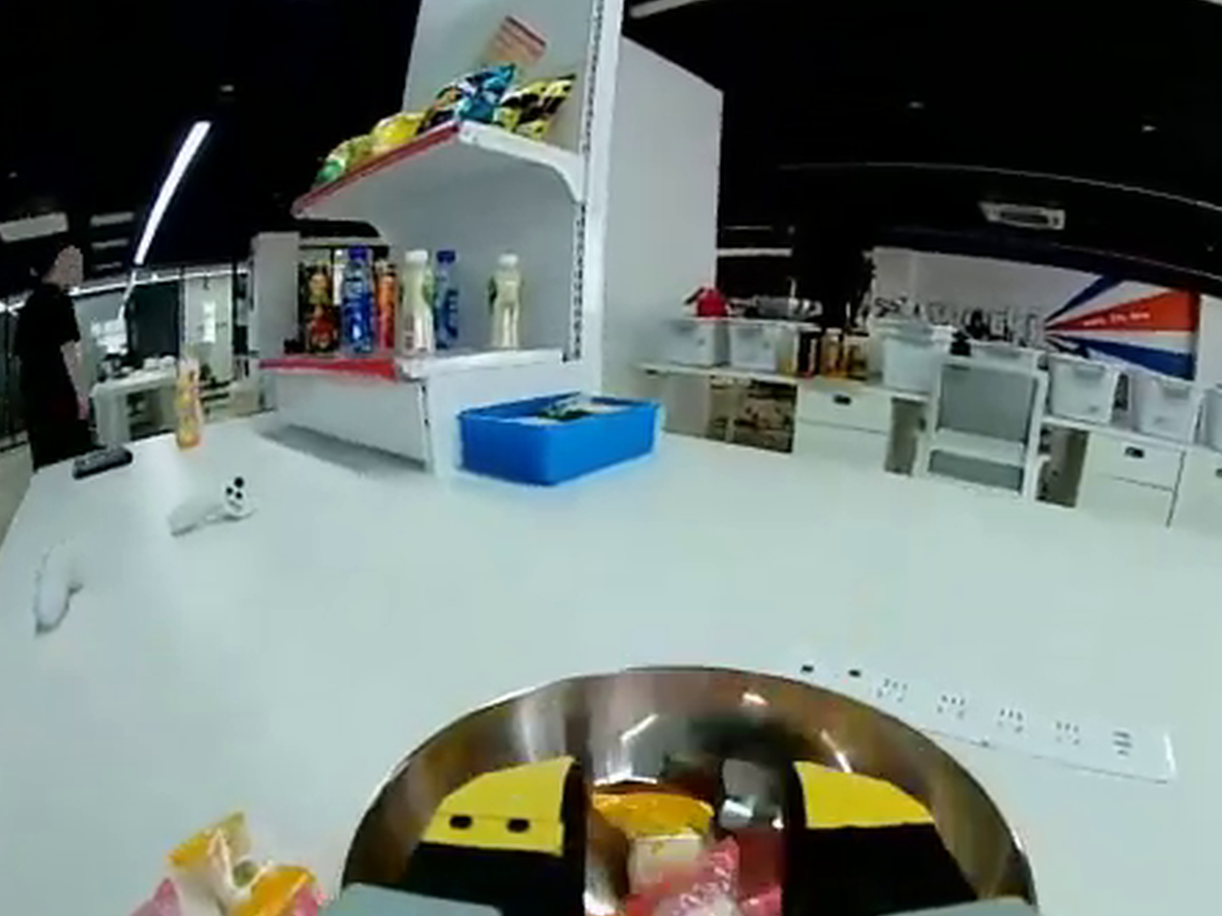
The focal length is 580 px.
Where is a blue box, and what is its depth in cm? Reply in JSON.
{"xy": [508, 445], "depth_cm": 78.1}
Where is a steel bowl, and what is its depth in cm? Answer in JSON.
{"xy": [715, 735], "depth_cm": 21.4}
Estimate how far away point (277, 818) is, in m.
0.203
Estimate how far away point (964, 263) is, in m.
5.912
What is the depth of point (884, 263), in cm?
636.1
